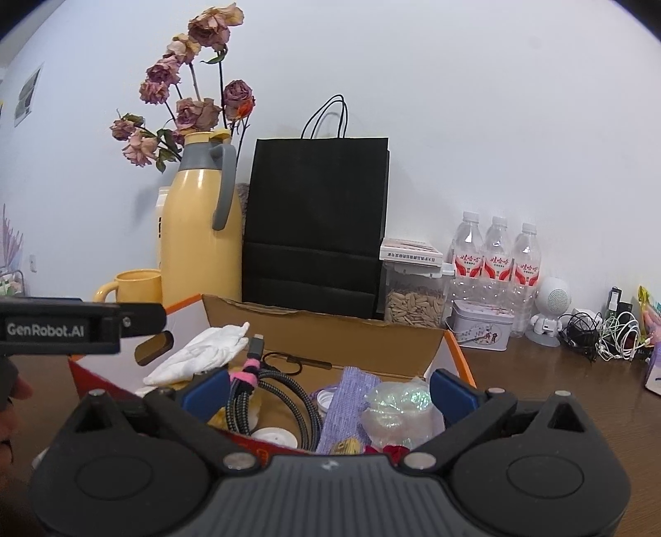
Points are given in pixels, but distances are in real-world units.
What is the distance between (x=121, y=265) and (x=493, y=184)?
1.018 meters

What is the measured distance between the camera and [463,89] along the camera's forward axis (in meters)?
0.483

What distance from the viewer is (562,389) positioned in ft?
1.102

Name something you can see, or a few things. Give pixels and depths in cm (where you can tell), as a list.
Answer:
- iridescent wrap (397, 409): 21.1 cm
- crumpled white cloth (203, 351): 22.7 cm
- tin (481, 331): 46.3 cm
- pink tie (244, 377)
- purple cloth (347, 397): 27.3 cm
- orange-sided cardboard box (331, 326): 36.7 cm

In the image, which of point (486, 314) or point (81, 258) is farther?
point (81, 258)

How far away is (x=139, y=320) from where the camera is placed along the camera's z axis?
0.140 metres

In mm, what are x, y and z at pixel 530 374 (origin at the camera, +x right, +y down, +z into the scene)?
(300, 115, 383)

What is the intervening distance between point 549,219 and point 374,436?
0.579 metres

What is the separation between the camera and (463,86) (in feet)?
1.574

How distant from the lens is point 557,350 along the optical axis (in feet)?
1.532

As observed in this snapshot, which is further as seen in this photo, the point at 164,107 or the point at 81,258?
the point at 81,258

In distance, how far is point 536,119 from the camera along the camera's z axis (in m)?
0.457

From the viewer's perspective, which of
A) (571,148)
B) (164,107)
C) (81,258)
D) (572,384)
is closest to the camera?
(572,384)

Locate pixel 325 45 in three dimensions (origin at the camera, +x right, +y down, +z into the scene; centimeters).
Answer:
(-1.4, -56.7, 51.6)

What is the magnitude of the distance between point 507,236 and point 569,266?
0.578 feet

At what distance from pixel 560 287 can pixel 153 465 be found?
648 millimetres

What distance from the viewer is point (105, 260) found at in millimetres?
806

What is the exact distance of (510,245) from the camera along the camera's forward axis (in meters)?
0.529
